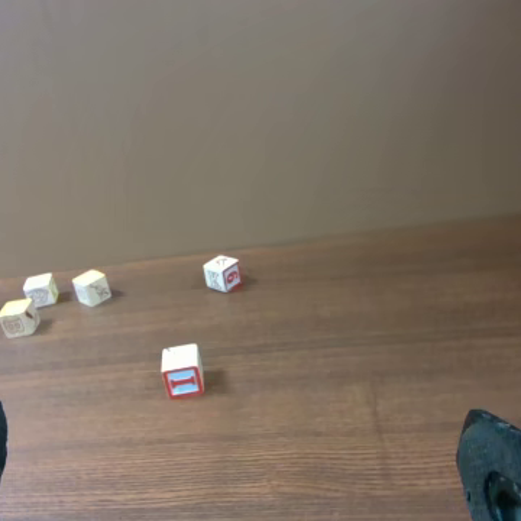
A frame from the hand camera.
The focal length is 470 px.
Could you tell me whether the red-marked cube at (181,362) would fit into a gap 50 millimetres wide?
Yes.
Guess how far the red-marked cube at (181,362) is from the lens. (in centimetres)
38.3
